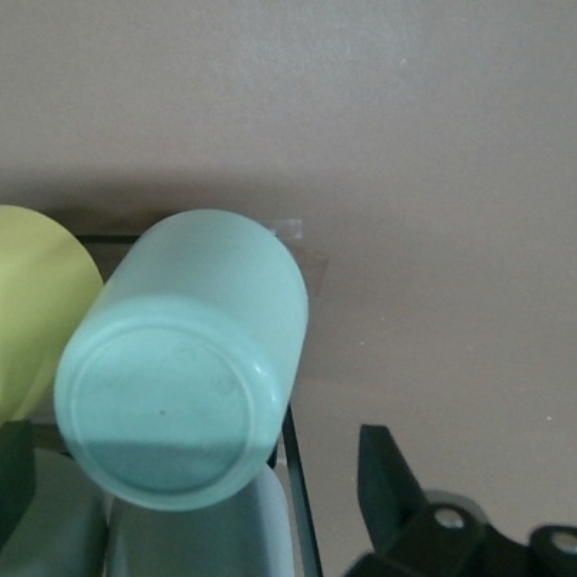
Would turning the camera right swing it toward or away from the light blue cup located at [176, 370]?
Answer:
Away from.
If the camera had to face the light blue cup squarely, which way would it rotate, left or right?
Answer:
Left.
